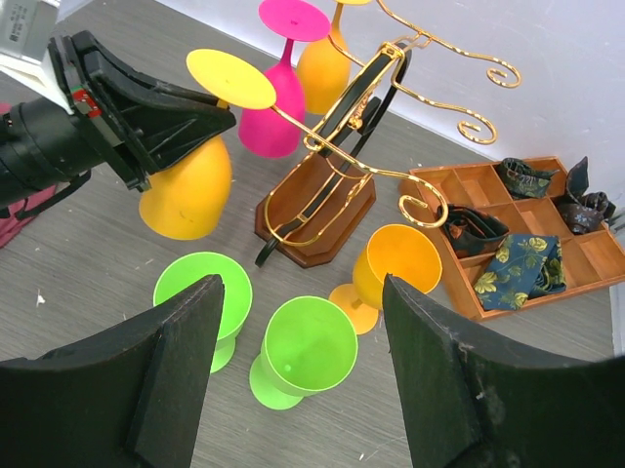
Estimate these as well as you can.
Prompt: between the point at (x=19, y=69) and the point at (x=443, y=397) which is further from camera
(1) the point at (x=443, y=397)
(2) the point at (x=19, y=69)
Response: (2) the point at (x=19, y=69)

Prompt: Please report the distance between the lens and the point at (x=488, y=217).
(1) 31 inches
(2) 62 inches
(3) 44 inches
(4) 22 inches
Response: (4) 22 inches

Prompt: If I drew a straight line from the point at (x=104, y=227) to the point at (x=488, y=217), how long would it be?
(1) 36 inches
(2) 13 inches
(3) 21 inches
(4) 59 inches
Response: (3) 21 inches

